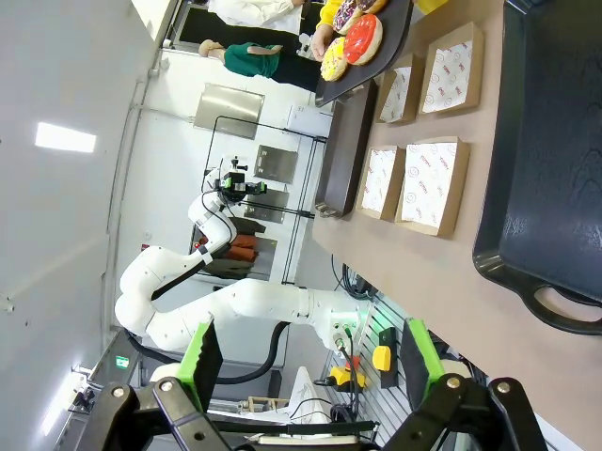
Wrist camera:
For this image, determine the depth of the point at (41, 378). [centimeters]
223.5 centimeters
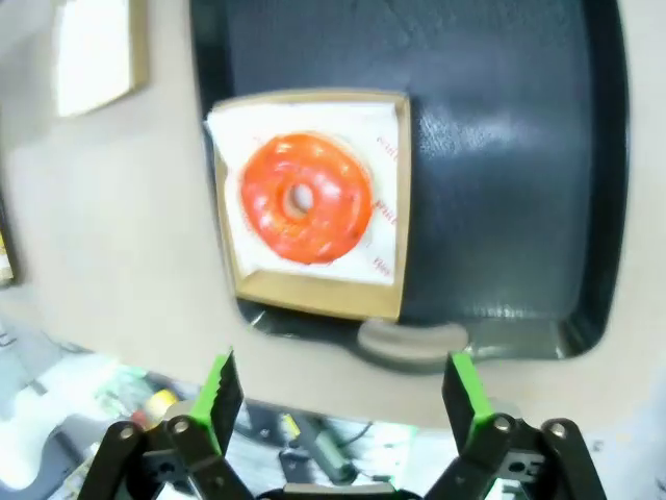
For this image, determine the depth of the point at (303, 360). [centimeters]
34.7 centimeters
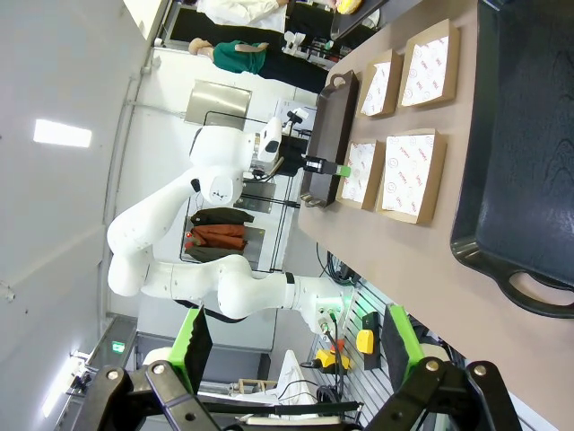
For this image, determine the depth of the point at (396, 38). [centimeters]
62.6 centimeters
